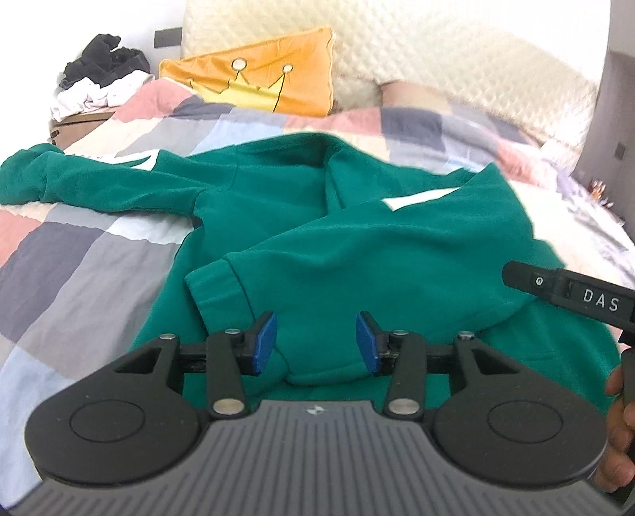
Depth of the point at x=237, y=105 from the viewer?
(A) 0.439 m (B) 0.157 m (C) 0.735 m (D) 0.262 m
(C)
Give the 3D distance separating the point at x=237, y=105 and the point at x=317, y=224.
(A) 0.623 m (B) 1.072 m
(A)
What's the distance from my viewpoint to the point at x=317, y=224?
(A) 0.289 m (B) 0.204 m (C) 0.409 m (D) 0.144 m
(A)
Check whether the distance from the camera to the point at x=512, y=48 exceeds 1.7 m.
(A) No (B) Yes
(A)
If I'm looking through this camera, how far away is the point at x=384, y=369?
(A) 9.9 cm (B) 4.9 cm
(A)
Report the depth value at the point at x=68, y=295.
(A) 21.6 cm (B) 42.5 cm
(A)
